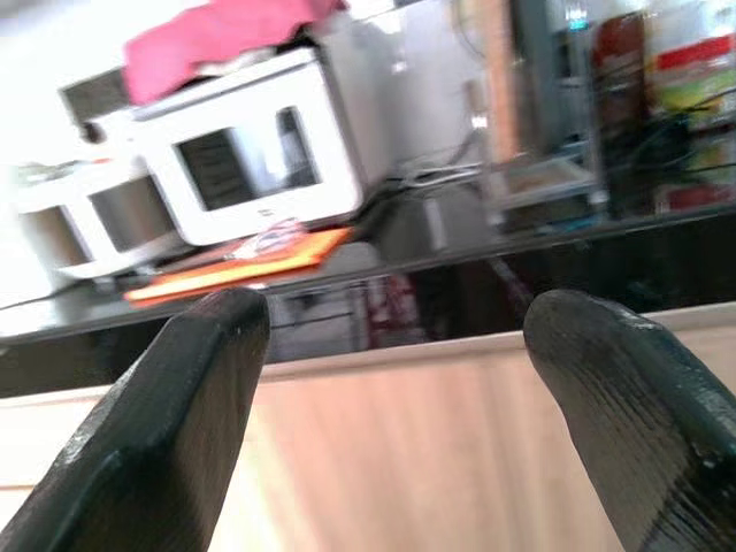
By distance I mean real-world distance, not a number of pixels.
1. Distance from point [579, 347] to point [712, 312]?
Roughly 47.1 centimeters.
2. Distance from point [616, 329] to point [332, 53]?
Roughly 77.2 centimeters.
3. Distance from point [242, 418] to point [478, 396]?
Roughly 50.1 centimeters.
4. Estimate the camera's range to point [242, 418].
Roughly 8.5 centimeters.
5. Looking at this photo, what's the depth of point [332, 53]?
Roughly 74.8 centimeters.
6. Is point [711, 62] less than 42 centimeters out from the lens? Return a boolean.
False
